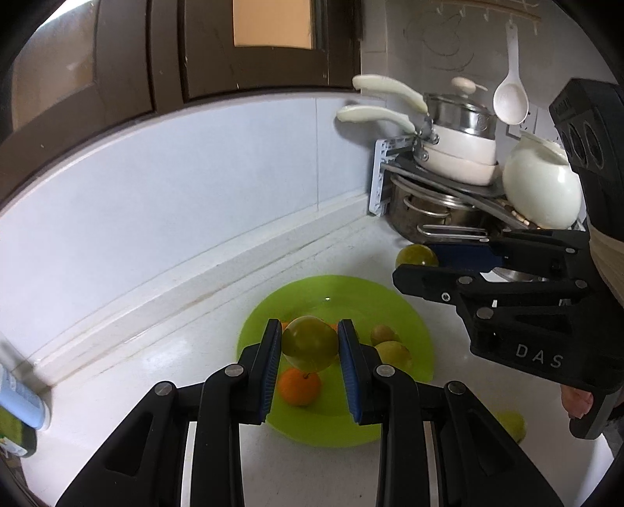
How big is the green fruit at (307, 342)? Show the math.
Actual span ≈ 2.9 cm
Edges: (286, 326), (332, 362)
Span in the image = √((332 - 286)² + (362 - 326)²) = 58 px
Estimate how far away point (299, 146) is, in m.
0.325
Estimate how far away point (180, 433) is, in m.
0.055
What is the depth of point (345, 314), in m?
0.298
